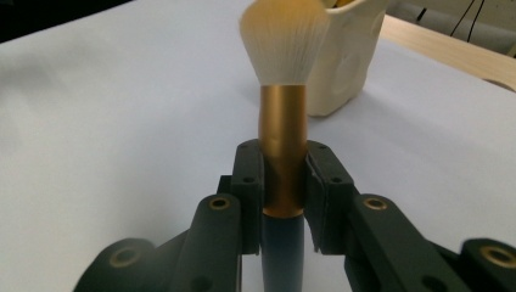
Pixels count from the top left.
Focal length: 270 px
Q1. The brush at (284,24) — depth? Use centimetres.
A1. The brush at (284,24) sits about 8.0cm away.

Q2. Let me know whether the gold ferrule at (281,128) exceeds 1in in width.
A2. No

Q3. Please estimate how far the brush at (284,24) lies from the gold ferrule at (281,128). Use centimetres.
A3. About 3.2cm.

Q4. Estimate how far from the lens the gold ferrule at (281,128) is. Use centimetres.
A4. The gold ferrule at (281,128) sits about 8.0cm away.

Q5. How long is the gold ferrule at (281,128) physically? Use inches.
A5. I'd say 1.6in.

